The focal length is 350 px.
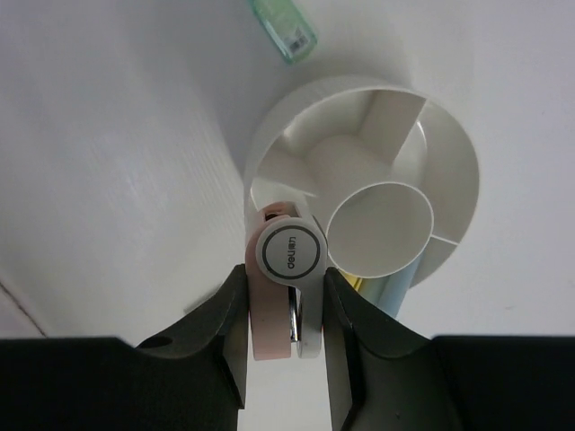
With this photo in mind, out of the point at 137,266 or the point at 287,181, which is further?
the point at 137,266

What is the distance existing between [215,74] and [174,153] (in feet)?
0.224

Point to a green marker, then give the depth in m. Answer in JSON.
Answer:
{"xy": [285, 27], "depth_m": 0.236}

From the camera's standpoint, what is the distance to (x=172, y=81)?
25.1cm

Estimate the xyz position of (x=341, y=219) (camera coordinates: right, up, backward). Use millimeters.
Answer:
(31, 0, -233)

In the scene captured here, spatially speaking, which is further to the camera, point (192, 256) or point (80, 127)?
point (192, 256)

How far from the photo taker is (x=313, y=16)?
0.799 feet

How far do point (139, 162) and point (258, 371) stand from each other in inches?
9.63

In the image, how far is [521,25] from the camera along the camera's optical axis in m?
0.264

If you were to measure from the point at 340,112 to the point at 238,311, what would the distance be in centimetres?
19.7

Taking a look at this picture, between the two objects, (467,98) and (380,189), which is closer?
(380,189)

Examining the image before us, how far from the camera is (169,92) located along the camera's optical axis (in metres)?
0.255

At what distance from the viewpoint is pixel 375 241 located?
0.727ft

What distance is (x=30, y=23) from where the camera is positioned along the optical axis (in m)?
0.224

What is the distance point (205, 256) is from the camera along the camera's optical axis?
1.062 feet

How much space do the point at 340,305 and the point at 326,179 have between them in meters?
0.125

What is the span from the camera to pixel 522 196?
1.112 ft

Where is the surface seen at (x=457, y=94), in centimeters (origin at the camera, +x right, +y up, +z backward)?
(13.2, 10.1, -28.3)
